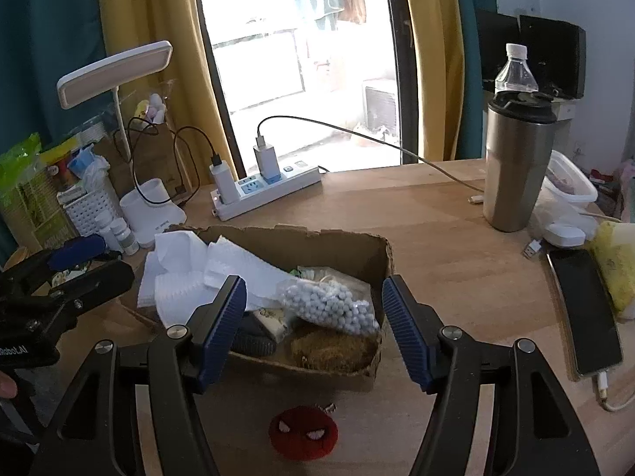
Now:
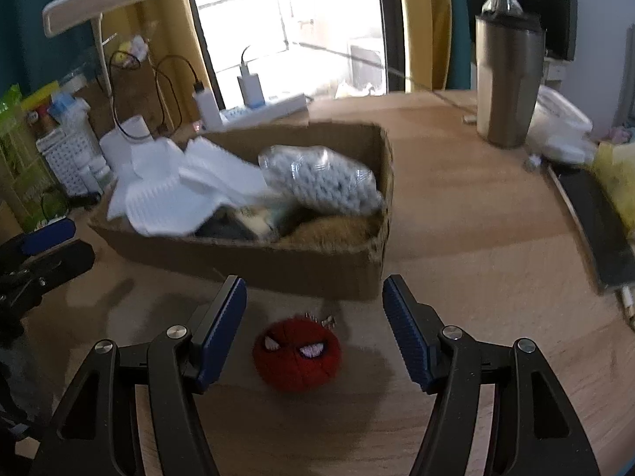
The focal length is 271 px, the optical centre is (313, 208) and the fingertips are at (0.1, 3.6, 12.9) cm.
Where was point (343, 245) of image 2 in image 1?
[342, 371]
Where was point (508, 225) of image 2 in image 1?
[500, 321]
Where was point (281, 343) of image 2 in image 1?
[292, 428]
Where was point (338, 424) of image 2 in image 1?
out of view
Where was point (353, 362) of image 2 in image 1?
[348, 440]
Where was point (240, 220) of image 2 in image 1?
[258, 318]
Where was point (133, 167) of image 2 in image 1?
[157, 258]
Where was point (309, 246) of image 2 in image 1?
[315, 367]
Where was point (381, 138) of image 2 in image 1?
[386, 253]
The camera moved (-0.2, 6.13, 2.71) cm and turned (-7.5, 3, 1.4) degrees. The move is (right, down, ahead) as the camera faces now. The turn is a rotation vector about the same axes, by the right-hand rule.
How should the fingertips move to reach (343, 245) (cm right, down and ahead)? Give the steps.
Match in image 1: (342, 371)
Lens distortion: too large to triangulate
Estimated depth ≈ 13.0 cm
Right of the camera = (x − centre x) × depth / focal length = (343 − 313) × 13.0 / 271 = 1.4 cm
Down from the camera = (y − centre y) × depth / focal length = (245 − 208) × 13.0 / 271 = 1.8 cm
From the fingertips = (right, down, depth) − fingertips = (1.4, 1.8, 13.0) − (0.1, 3.6, 12.9) = (1.3, -1.8, 0.1) cm
Is that point where the fingertips would close? maybe
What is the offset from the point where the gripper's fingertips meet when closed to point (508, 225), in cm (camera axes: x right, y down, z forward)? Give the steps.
Match in image 1: (500, 321)
Lens distortion: too large to triangulate
Estimated depth ≈ 18.9 cm
Right of the camera ≈ 16.9 cm
Down from the camera ≈ 1.5 cm
From the fingertips = (right, down, depth) − fingertips = (16.9, 1.5, 18.9) − (0.1, 3.6, 12.9) = (16.8, -2.1, 6.0) cm
Is that point where the fingertips would close? no
